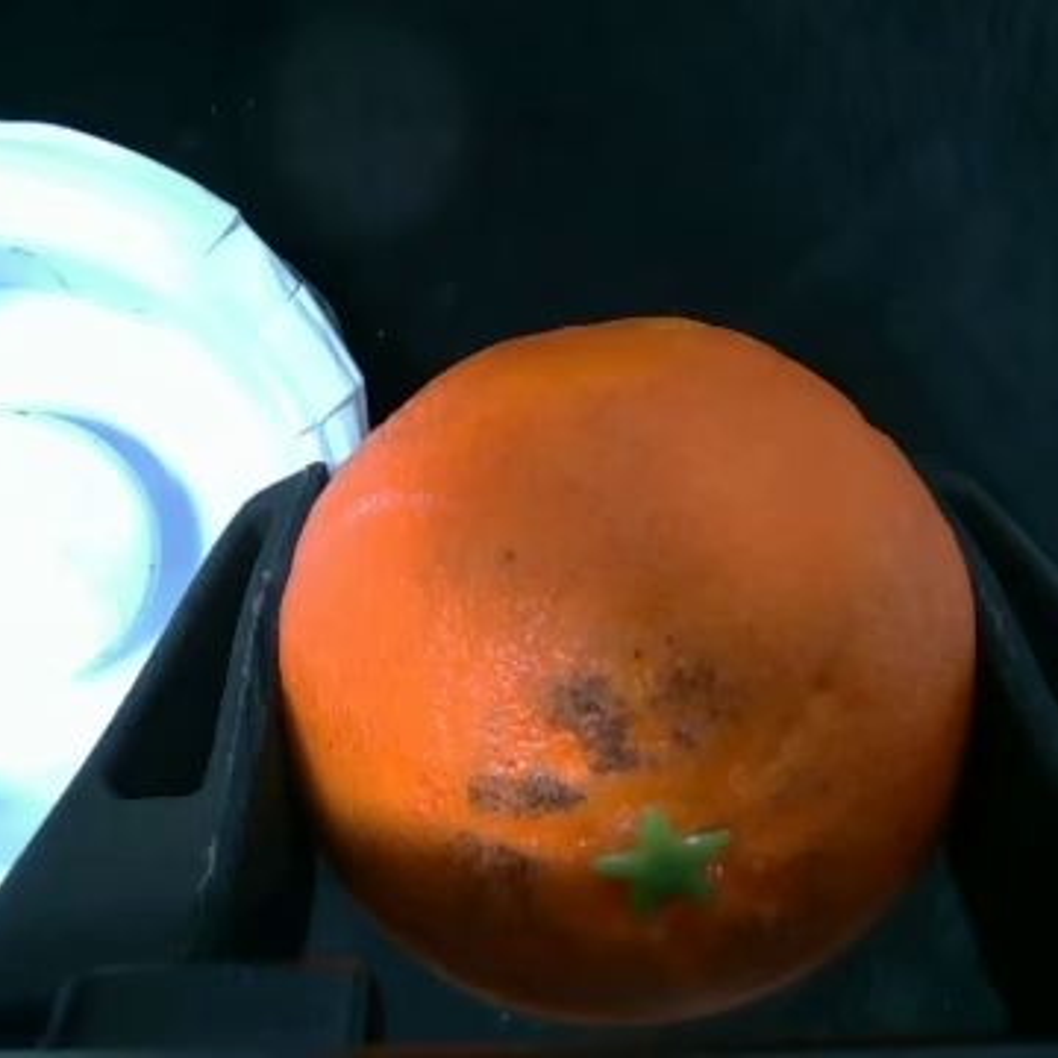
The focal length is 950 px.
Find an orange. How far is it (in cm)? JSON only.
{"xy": [630, 603], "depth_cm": 7.5}
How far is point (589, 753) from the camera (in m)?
0.073
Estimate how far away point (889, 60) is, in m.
0.184
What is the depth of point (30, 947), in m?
0.065
